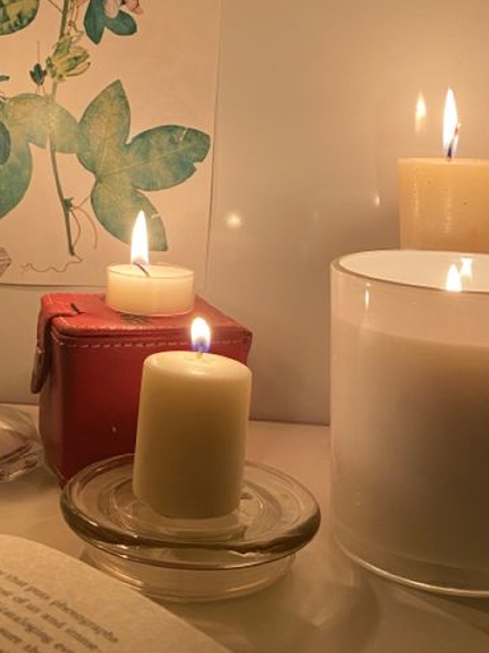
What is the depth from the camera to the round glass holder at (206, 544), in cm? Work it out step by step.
Opposite edges: (60, 513), (321, 523)
Real size across the line of sight ≈ 12.3 cm
Size in pixels = √((321 - 60)² + (523 - 513)²) = 261 px
Focal length ≈ 1020 px
Distance = focal length · real size / size in pixels = 1020 · 12.3 / 261 = 48.1 cm
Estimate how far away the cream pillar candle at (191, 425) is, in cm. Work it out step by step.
Opposite edges: (199, 349), (184, 519)
Real size across the line of sight ≈ 8.4 cm
Size in pixels = √((199 - 184)² + (519 - 349)²) = 171 px
Distance = focal length · real size / size in pixels = 1020 · 8.4 / 171 = 50.1 cm
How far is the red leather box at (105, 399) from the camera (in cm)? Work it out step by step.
Opposite edges: (32, 361), (247, 361)
Real size across the line of sight ≈ 12.8 cm
Size in pixels = 247 - 32 = 215 px
Distance = focal length · real size / size in pixels = 1020 · 12.8 / 215 = 60.7 cm
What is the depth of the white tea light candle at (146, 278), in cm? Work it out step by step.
Opposite edges: (143, 212), (143, 317)
Real size across the line of sight ≈ 6.6 cm
Size in pixels = 317 - 212 = 105 px
Distance = focal length · real size / size in pixels = 1020 · 6.6 / 105 = 64.1 cm
